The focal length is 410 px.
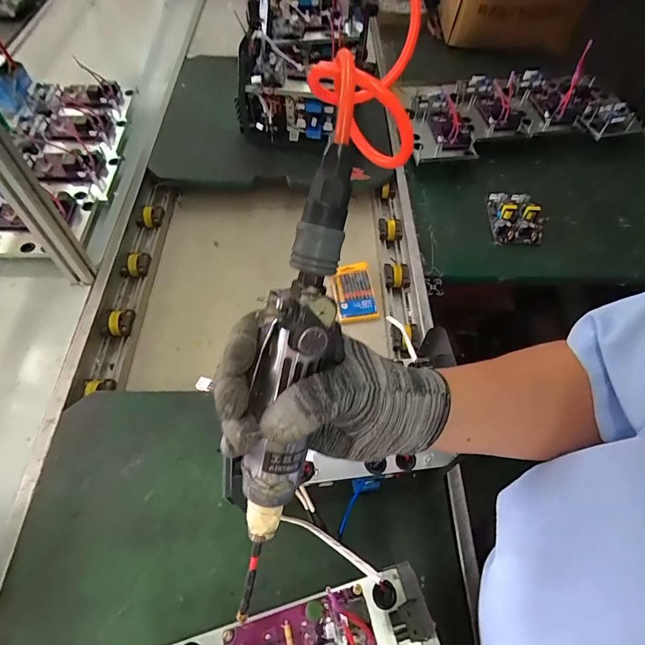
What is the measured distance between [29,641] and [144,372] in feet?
1.44

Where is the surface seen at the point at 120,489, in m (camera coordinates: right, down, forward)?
(-0.295, 0.245, 0.605)

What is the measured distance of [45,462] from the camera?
62.1cm

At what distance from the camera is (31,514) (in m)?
0.58

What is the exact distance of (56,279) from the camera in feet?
2.67

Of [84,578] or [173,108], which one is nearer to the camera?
[84,578]

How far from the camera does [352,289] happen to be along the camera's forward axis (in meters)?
0.89

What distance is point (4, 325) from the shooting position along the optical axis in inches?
30.40

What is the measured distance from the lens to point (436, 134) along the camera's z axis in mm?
999

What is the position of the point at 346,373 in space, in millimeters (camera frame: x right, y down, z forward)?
(14, 30, 241)

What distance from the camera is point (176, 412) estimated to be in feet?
2.16

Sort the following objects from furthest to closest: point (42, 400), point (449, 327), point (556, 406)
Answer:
point (449, 327), point (42, 400), point (556, 406)

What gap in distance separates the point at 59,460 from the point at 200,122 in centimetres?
86.6

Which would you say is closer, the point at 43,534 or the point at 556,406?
the point at 556,406

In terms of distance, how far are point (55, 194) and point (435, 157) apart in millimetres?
845

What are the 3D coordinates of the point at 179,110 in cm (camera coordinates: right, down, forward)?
(-38.1, -56.4, 111.4)

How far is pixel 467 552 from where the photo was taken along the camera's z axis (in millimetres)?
559

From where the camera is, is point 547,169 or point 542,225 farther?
point 547,169

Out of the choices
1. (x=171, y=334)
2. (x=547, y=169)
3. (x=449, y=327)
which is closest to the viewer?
(x=171, y=334)

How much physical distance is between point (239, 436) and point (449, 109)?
1.06m

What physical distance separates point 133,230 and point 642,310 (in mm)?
927

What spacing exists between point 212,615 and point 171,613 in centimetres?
5.3

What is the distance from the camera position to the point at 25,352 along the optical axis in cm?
73.2
